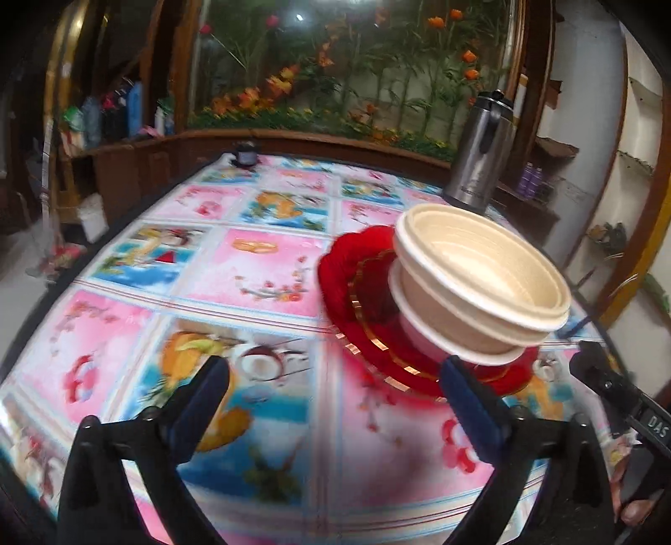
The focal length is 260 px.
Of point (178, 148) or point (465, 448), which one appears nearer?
point (465, 448)

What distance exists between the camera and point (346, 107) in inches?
44.27

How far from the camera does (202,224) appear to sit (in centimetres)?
30.9

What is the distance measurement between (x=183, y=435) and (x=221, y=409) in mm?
90

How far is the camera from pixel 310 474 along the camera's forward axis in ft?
0.390

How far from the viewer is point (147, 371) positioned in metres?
0.145

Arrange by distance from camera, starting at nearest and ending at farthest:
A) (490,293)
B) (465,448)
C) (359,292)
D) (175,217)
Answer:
(490,293) < (465,448) < (359,292) < (175,217)

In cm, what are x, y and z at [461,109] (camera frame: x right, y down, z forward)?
(72.1, -98.9, 109.8)

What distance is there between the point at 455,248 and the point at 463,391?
0.169 meters

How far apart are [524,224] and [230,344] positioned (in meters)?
1.709

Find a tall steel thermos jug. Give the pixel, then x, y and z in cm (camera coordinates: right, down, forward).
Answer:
(478, 151), at (32.2, -29.4, 45.9)

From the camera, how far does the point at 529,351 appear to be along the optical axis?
161mm

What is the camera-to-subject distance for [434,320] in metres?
0.151

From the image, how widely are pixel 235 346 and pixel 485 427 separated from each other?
0.561 feet

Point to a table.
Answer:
(260, 268)

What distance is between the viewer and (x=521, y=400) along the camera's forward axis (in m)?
0.172

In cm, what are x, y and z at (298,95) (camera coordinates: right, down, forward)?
(-18.8, -95.7, 105.9)

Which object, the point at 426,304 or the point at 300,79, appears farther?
the point at 300,79

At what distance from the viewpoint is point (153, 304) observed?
0.194 meters
